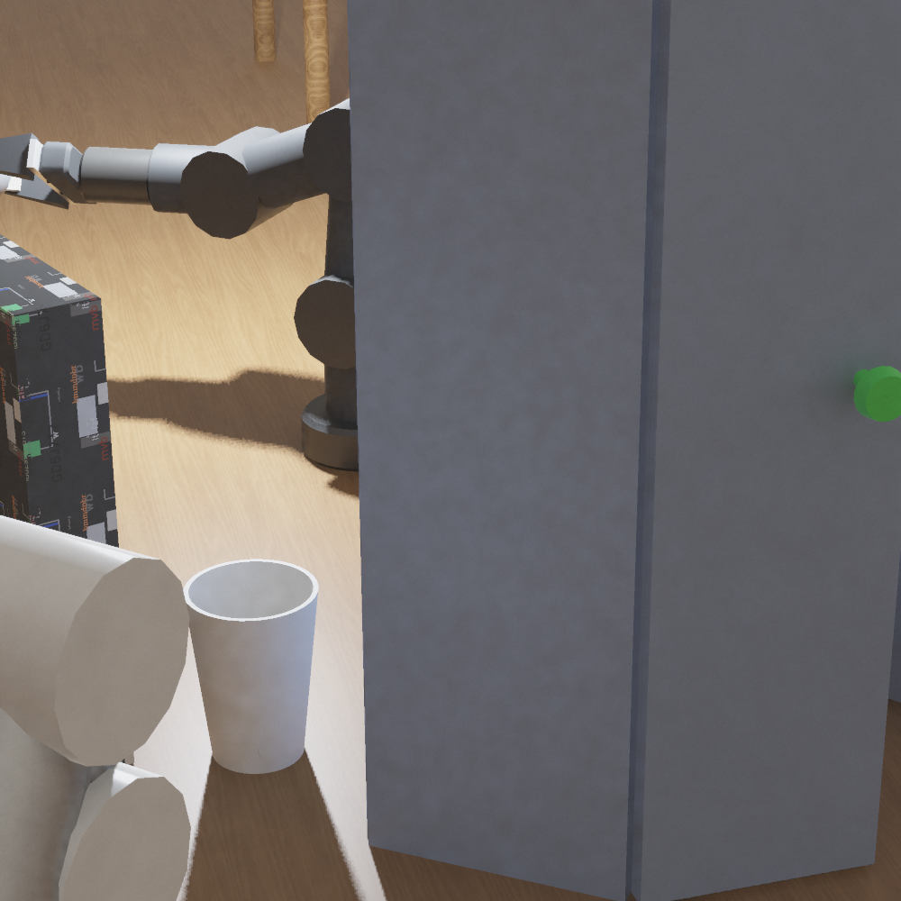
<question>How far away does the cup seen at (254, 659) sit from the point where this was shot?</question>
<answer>From the viewpoint of this photo, the cup seen at (254, 659) is 1299 millimeters away.</answer>
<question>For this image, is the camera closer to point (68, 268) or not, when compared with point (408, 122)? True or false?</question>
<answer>False</answer>
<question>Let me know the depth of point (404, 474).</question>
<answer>The distance between the lens and point (404, 474) is 1167 millimeters.</answer>
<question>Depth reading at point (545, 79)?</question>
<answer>Seen from the camera, point (545, 79) lies at a depth of 1055 millimeters.</answer>
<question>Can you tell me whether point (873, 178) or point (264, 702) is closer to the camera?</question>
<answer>Measured from the camera, the closer of point (873, 178) and point (264, 702) is point (873, 178).</answer>
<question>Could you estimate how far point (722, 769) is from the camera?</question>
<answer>Point (722, 769) sits 1190 millimeters from the camera.</answer>
